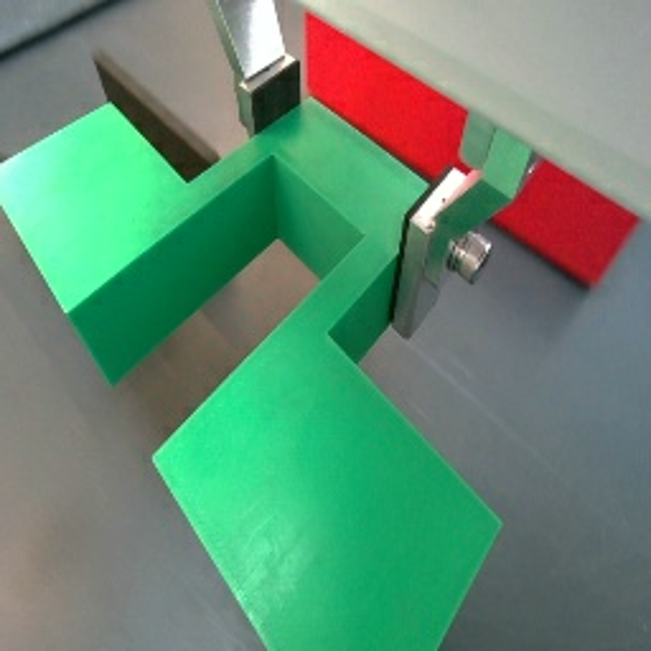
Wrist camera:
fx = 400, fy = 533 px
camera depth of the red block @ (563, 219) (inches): 8.9
